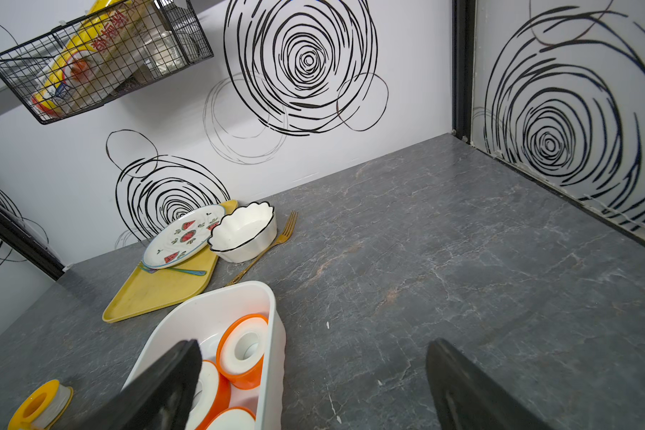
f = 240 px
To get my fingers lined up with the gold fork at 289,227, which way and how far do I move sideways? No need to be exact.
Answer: Left: 5 centimeters
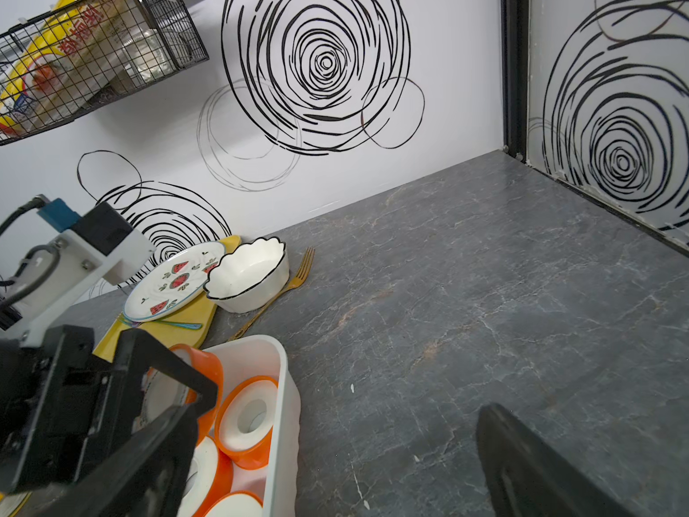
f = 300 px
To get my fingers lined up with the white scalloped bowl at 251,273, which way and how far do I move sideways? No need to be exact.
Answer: Left: 15 centimeters
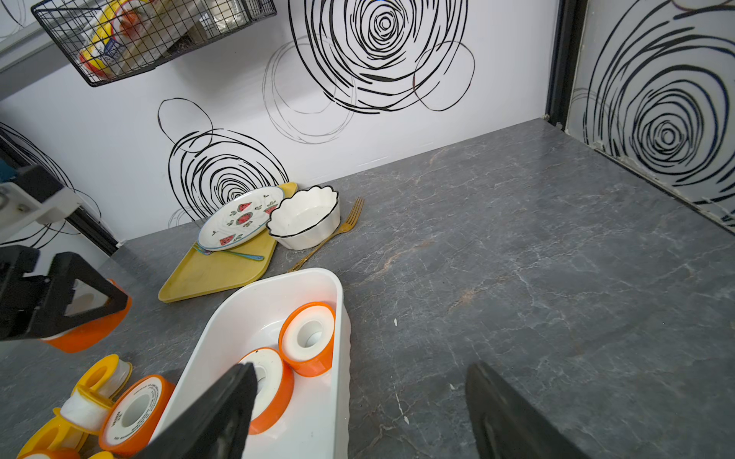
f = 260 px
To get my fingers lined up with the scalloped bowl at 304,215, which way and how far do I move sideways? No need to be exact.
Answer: Left: 11 centimeters
